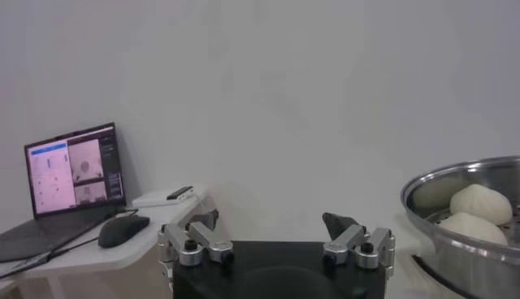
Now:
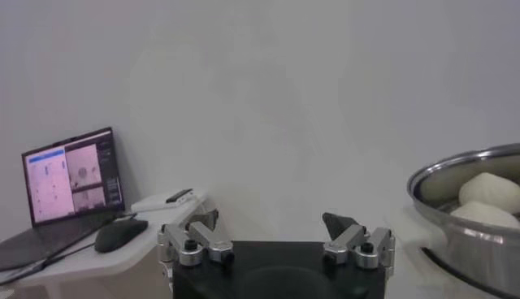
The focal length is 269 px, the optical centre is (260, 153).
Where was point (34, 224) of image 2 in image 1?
[36, 216]
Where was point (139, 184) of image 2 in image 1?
[140, 180]
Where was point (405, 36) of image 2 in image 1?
[406, 46]
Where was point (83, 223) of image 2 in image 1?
[84, 216]
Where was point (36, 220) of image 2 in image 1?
[38, 212]
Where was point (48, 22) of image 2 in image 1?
[53, 16]
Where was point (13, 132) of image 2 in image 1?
[16, 123]
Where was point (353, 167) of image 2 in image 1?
[350, 171]
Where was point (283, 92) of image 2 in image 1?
[284, 95]
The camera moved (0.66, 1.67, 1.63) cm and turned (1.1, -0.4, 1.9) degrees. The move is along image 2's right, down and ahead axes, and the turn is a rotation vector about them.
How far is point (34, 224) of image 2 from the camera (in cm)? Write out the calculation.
Match in image 1: (36, 216)
Lens distortion: small
With the camera's turn undone = (36, 216) rotated by (-1.1, 0.4, -1.9) degrees = (40, 228)
Shift in x = 40 - 34 = 6 px, too small to triangulate
Estimated depth ≈ 89.5 cm
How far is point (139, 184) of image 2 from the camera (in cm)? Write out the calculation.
Match in image 1: (140, 180)
Lens distortion: small
With the camera's turn undone = (140, 180) rotated by (-1.1, 0.4, -1.9) degrees = (143, 189)
Shift in y = 189 - 184 = 5 px, too small to triangulate
Estimated depth ≈ 84.2 cm
